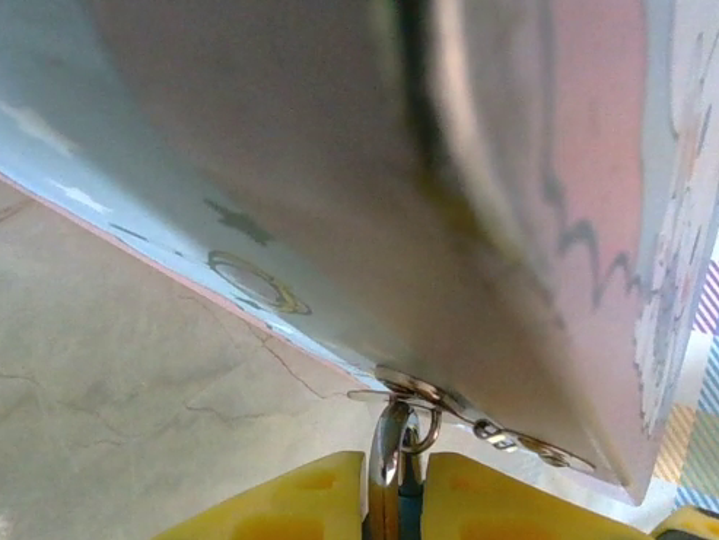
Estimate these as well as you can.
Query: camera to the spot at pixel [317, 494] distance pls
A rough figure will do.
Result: 3 inches or so.
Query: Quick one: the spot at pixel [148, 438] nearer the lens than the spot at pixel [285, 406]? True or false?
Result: True.
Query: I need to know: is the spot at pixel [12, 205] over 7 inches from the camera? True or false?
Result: False.
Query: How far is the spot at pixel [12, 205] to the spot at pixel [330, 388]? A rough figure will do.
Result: Best guess: 4 inches.
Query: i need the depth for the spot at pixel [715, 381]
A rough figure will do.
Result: Around 25 inches.
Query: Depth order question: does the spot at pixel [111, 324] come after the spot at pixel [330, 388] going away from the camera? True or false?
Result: False.
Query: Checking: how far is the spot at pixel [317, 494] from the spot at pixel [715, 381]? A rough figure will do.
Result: roughly 28 inches
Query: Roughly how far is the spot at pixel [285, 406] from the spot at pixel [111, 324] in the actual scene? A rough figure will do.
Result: I get 2 inches.
